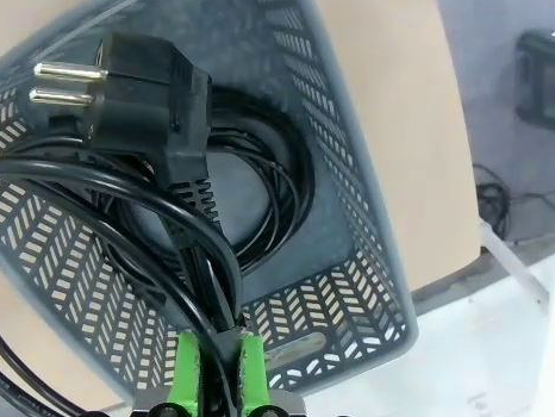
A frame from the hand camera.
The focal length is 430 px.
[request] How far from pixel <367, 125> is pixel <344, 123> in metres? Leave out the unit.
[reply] 0.139
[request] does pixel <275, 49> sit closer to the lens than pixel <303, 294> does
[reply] yes
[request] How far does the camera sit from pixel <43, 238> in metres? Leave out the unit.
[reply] 0.273
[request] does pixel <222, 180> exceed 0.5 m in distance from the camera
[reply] no
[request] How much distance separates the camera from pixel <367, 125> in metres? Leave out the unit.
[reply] 0.358
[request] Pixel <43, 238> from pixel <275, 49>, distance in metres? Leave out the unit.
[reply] 0.217
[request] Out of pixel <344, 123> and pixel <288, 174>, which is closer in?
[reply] pixel <344, 123>
